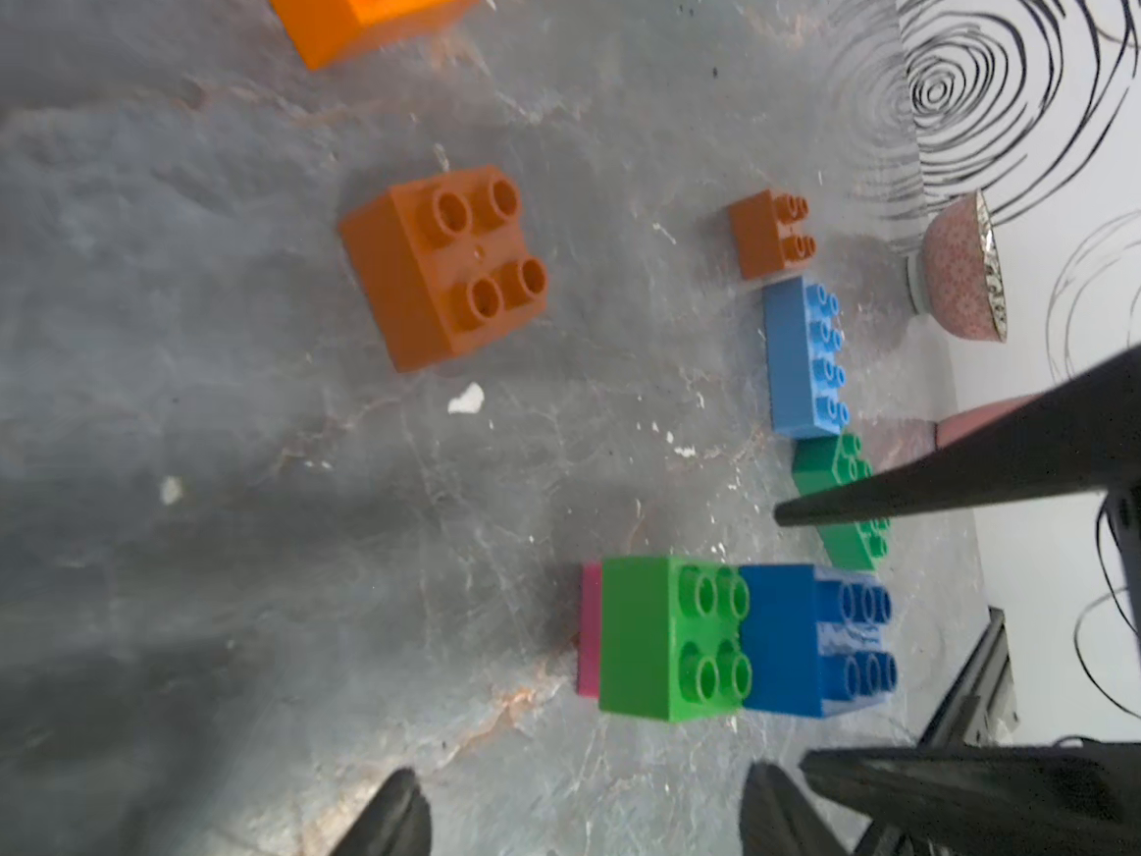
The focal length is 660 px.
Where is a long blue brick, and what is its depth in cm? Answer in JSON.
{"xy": [801, 308], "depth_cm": 28.8}
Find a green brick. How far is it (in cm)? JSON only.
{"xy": [677, 671], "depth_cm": 13.6}
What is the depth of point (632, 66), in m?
0.234
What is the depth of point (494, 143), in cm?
17.2
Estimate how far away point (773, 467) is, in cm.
28.2
